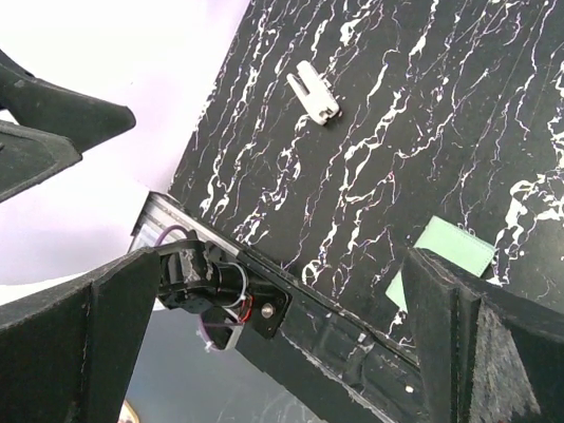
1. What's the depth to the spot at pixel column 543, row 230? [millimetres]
Around 389 millimeters.
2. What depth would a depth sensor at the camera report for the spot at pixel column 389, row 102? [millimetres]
Depth: 532 millimeters.
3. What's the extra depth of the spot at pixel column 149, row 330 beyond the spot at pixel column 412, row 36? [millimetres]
That's about 214 millimeters.
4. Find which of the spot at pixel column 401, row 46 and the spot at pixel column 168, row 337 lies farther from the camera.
The spot at pixel column 168, row 337 is deeper.
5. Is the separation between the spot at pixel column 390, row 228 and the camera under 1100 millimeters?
Yes
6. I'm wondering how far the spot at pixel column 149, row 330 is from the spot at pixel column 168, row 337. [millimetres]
Close to 57 millimeters.
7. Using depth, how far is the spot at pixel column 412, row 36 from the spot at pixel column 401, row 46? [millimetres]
Roughly 18 millimeters in a straight line.
